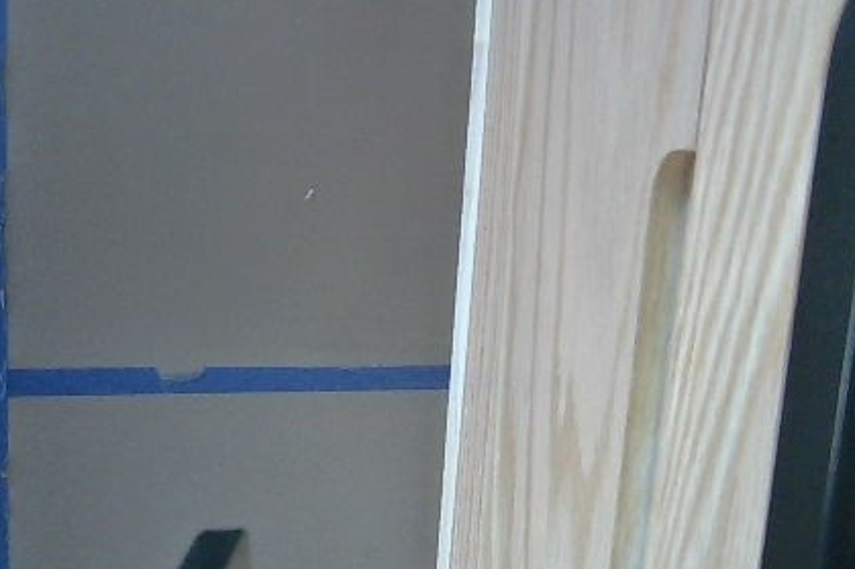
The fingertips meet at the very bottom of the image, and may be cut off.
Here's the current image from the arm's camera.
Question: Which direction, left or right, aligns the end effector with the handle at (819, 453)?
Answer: right

